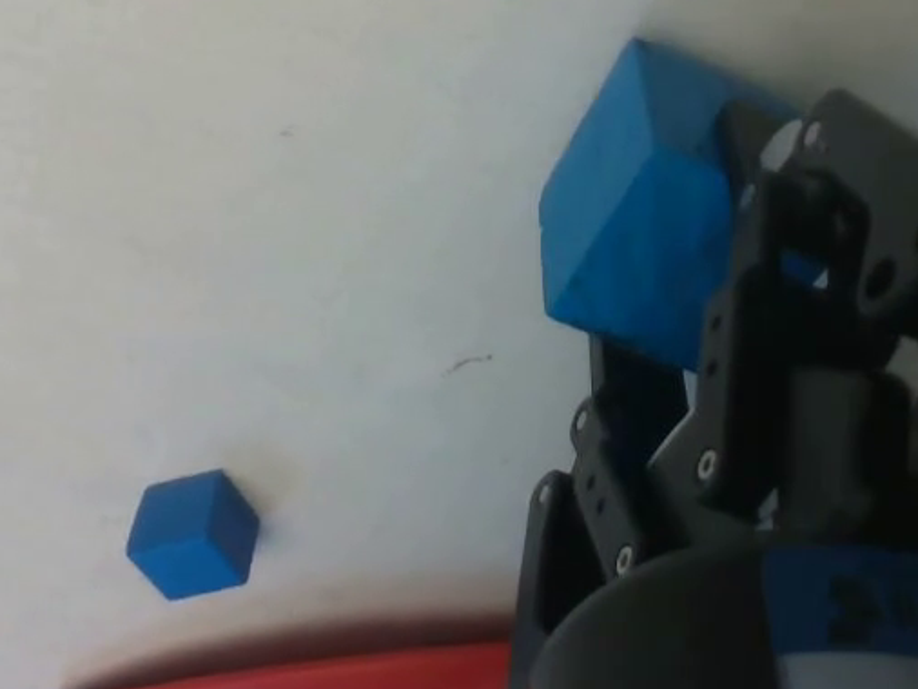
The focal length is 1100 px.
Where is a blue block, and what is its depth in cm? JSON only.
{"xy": [196, 528], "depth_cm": 34.9}
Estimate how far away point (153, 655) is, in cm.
44.2
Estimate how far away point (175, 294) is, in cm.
31.6
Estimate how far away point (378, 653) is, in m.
0.398
